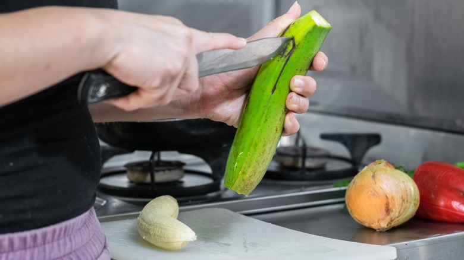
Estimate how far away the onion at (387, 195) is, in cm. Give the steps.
Opposite edges: (352, 179), (413, 216)
True span ≈ 9.1 cm
Span in the image = sqrt((413 - 352)^2 + (216 - 179)^2) = 71 px
Focal length ≈ 1000 px
Depth = focal length * true span / span in the image = 1000 * 9.1 / 71 = 128.2 cm
